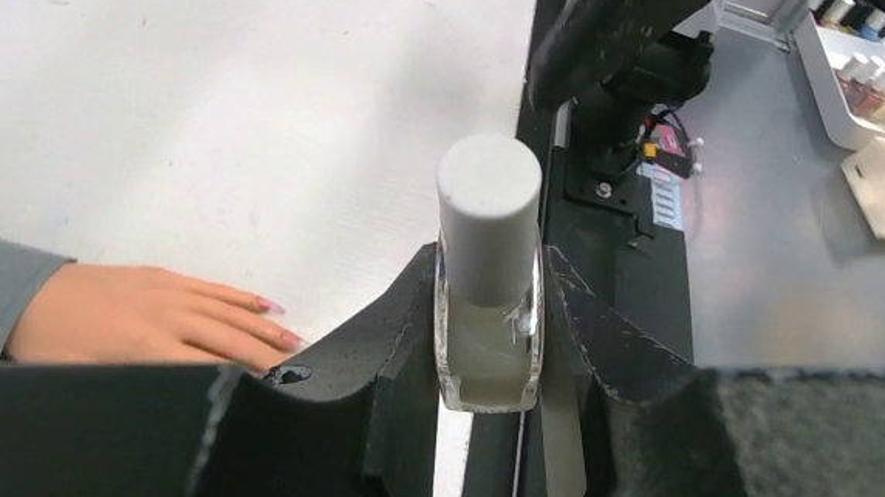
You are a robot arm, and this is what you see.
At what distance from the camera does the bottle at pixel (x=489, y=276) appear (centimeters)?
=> 10 centimeters
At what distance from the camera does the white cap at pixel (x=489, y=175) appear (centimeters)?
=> 9 centimeters
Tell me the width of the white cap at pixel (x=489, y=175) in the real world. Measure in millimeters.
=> 15 millimeters
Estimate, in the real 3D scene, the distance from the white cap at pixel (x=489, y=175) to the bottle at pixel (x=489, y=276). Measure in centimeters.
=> 2 centimeters
